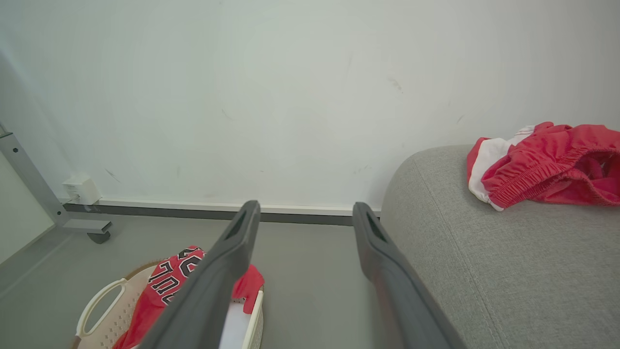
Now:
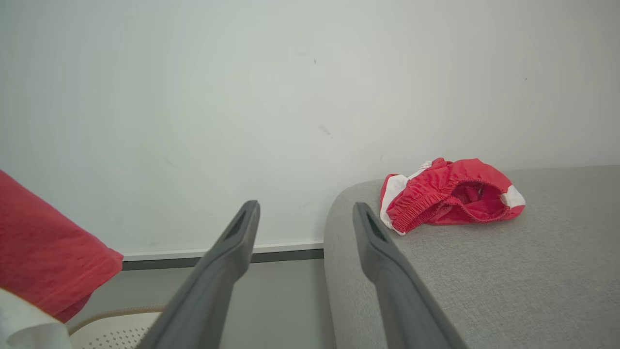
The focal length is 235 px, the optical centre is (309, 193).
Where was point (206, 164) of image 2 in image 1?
[261, 117]
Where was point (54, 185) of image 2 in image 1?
[118, 133]
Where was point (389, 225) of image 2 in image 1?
[484, 197]
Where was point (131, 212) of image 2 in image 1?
[188, 163]
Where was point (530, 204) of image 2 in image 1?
out of view
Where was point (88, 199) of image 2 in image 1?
[149, 149]
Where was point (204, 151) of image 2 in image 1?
[261, 104]
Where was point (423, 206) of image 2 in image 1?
[538, 177]
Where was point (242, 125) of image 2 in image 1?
[303, 75]
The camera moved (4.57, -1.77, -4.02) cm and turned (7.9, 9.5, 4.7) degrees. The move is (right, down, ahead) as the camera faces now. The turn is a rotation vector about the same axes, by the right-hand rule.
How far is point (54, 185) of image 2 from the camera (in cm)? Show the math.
In image 1: (118, 133)
Lens distortion: too large to triangulate
Depth by eye ≈ 63.9 cm
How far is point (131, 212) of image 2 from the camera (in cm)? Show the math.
In image 1: (188, 163)
Lens distortion: small
With the camera's turn undone = (188, 163) rotated by (-7.9, -9.5, -4.7) degrees = (133, 207)
Shift in y = 207 − 212 = -5 px, too small to triangulate
Depth by eye ≈ 69.1 cm
